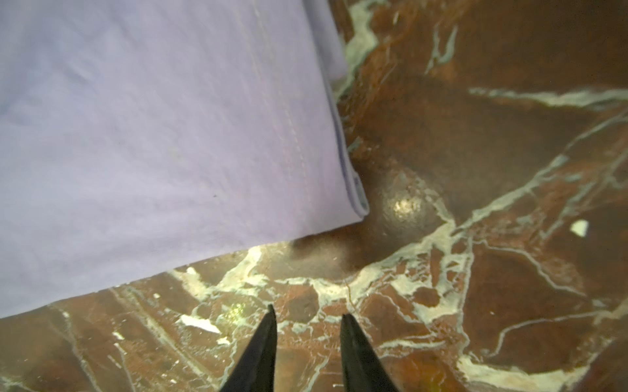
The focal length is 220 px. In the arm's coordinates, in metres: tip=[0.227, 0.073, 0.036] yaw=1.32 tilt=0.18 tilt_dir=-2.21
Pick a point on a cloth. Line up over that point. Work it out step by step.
Cloth: at (173, 151)
Going straight down, the gripper lands at: (312, 276)
Error right in the image ≈ -0.063 m
Error up in the image ≈ 0.062 m
Image right, in the arm's axes = (cos(yaw), sin(yaw)) = (cos(1.32), sin(1.32)) = (0.248, 0.969)
Image up, in the arm's axes = (-sin(yaw), cos(yaw)) = (-0.969, 0.248)
Move = error right × image right + error up × image up = -0.063 × (0.248, 0.969) + 0.062 × (-0.969, 0.248) = (-0.076, -0.046) m
New position = tip + move = (0.227, 0.073) + (-0.076, -0.046) = (0.151, 0.027) m
Distance to move = √((-0.076)² + (-0.046)²) = 0.089 m
Lined up before moving (within 0.02 m)? 0.089 ≥ 0.02, so no
